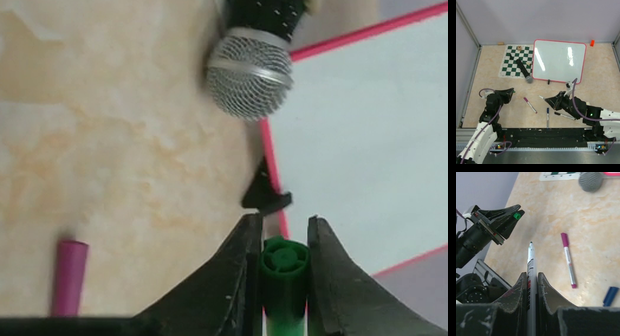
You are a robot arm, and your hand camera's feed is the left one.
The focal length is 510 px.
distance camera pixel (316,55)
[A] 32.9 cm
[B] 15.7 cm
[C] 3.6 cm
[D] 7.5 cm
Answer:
[A]
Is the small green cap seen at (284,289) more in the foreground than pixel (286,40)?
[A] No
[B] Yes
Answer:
[B]
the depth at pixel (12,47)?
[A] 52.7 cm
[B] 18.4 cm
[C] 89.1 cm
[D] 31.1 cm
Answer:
[B]
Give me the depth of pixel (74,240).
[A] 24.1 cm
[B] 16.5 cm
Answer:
[A]
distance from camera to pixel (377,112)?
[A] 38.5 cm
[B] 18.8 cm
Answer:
[A]
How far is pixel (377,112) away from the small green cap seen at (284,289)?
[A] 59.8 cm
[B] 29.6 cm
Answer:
[B]
